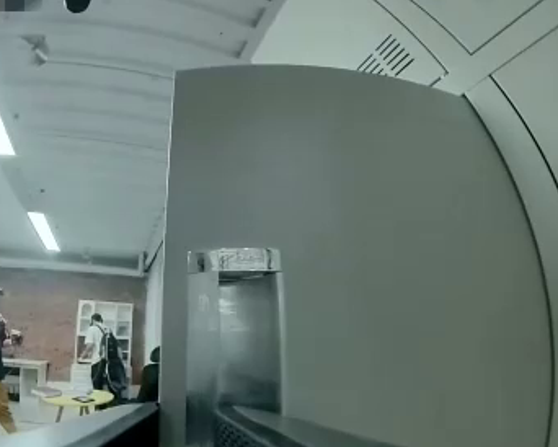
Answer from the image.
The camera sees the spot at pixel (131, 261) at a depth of 399 cm.
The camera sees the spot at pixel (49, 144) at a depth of 159 cm.
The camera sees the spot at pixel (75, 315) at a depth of 305 cm.
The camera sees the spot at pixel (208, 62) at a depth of 155 cm.
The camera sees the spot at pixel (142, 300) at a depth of 385 cm.
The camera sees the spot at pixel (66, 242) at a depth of 308 cm.
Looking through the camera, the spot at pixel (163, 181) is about 250 cm away.
